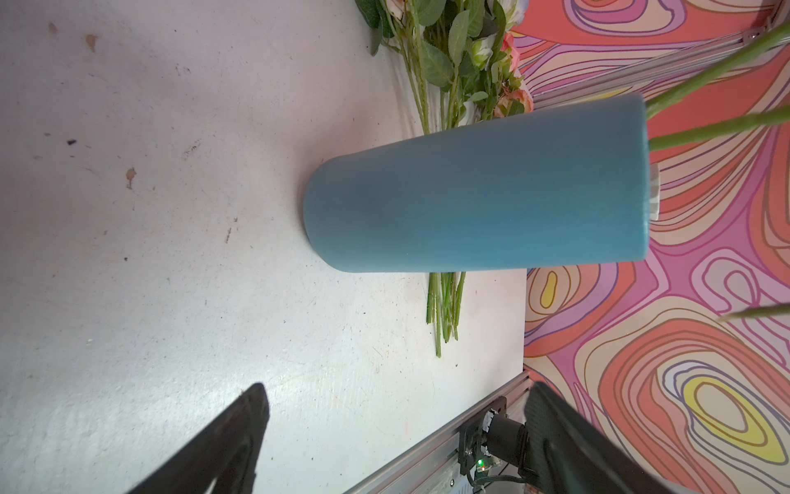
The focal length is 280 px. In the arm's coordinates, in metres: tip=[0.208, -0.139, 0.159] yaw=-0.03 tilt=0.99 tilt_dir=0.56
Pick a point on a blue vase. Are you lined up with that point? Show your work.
Blue vase: at (525, 191)
Spot straight below the gripper: (226, 325)
Error right in the image ~ 0.059 m
Error up in the image ~ 0.073 m
Image right, in the arm's axes = (cos(yaw), sin(yaw)) = (cos(-0.03), sin(-0.03)) = (1.000, -0.030)
Image up, in the arm's axes = (-sin(yaw), cos(yaw)) = (0.030, 1.000)
Move = error right * image right + error up * image up = 0.059 * (1.000, -0.030) + 0.073 * (0.030, 1.000) = (0.061, 0.071) m
Target = tip + move = (0.208, -0.139) + (0.061, 0.071) = (0.269, -0.068) m
Distance to move = sqrt(0.061**2 + 0.071**2) = 0.094 m
Lined up (within 0.02 m)? 0.094 >= 0.02, so no
